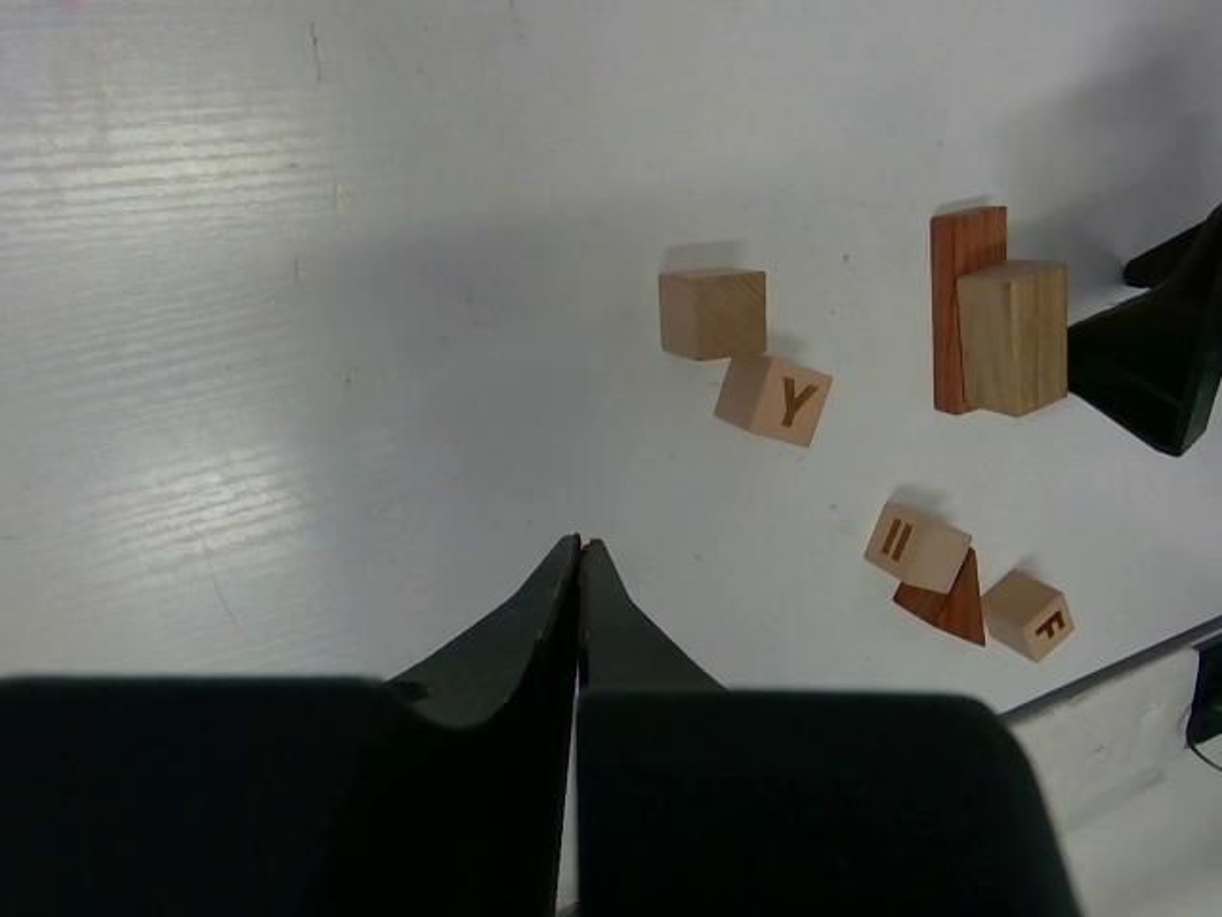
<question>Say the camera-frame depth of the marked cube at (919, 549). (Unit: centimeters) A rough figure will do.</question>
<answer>about 34 cm</answer>
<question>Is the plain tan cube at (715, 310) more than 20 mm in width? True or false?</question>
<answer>true</answer>
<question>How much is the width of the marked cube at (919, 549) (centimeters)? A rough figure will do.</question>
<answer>about 4 cm</answer>
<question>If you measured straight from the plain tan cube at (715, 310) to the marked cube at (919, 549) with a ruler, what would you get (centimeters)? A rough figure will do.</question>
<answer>about 16 cm</answer>
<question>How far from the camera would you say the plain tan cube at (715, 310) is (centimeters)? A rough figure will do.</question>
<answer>about 27 cm</answer>
